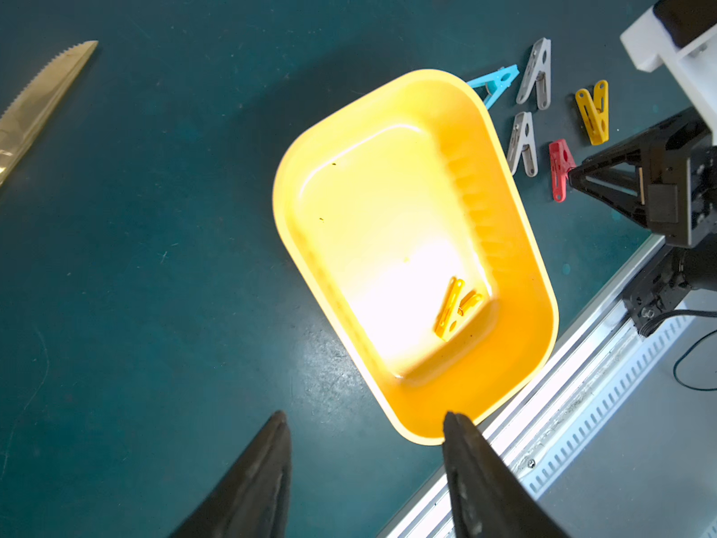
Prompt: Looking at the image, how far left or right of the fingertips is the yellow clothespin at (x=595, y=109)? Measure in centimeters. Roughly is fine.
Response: Laterally, the yellow clothespin at (x=595, y=109) lies away from the gripper tips by 22 cm right.

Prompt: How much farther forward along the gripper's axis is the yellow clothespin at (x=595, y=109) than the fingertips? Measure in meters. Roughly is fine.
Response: Along the tool axis, the yellow clothespin at (x=595, y=109) sits beyond the tool tip by 0.27 m.

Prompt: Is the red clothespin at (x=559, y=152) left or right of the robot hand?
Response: To line up with the red clothespin at (x=559, y=152), the gripper must shift right.

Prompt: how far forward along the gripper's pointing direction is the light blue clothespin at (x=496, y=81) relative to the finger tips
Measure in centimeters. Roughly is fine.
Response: Along the tool axis, the light blue clothespin at (x=496, y=81) sits beyond the tool tip by 25 cm.

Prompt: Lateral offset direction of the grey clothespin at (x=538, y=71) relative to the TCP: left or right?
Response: To center on the grey clothespin at (x=538, y=71), the arm must translate right.

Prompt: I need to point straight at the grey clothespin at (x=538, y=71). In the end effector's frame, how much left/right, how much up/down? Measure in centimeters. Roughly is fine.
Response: The sideways and vertical offset from the gripper's axis to the grey clothespin at (x=538, y=71) is 16 cm right and 11 cm up.

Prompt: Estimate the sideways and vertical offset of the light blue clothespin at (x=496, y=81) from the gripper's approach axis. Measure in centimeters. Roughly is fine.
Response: The alignment correction needed for the light blue clothespin at (x=496, y=81) in the gripper's own frame is 11 cm right and 10 cm up.

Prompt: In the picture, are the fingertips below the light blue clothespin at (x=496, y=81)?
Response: Yes.

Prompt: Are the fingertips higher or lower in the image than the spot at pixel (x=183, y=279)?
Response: In the image, the fingertips appear lower than the spot at pixel (x=183, y=279).

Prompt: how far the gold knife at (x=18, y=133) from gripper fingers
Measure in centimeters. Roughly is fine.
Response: The straight-line distance between the gripper tips and the gold knife at (x=18, y=133) is 28 cm.

